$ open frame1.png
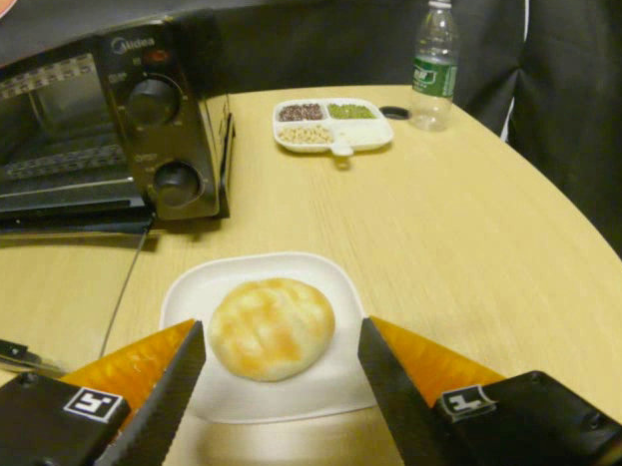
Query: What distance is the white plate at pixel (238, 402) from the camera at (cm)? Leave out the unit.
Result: 18.4
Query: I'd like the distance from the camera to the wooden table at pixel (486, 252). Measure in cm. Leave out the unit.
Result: 27.2
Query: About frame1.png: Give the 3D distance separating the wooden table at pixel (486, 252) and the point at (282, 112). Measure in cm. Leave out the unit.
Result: 36.2
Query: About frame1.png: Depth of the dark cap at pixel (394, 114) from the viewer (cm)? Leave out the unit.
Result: 46.9
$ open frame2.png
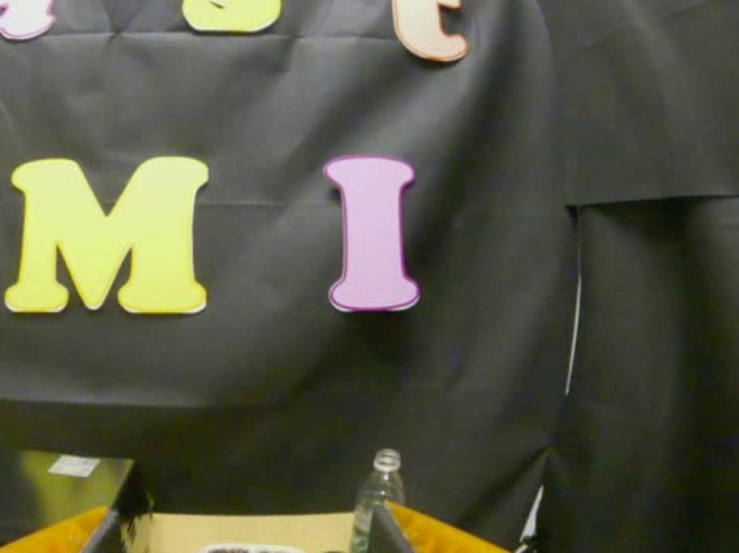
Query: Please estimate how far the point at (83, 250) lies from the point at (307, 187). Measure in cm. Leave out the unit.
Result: 40.4
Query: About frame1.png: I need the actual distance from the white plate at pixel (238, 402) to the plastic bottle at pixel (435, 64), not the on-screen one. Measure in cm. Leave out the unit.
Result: 47.6
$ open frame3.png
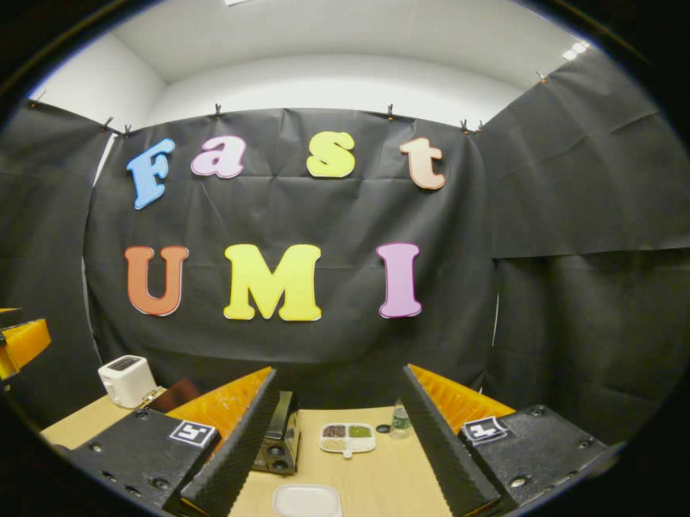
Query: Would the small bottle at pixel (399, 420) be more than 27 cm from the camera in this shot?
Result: yes
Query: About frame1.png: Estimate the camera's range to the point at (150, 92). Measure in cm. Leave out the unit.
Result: 17.2
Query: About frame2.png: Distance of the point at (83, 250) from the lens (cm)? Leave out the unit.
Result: 71.6
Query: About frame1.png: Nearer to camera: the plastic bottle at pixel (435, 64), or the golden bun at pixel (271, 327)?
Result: golden bun
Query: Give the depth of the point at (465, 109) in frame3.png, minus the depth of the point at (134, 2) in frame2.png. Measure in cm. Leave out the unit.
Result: 34.1
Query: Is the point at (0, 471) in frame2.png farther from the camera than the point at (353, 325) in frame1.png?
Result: yes
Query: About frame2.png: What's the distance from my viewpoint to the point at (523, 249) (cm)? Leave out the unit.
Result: 97.5
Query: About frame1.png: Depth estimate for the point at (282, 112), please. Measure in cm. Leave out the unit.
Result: 45.1
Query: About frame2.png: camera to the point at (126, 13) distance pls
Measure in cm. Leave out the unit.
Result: 75.2
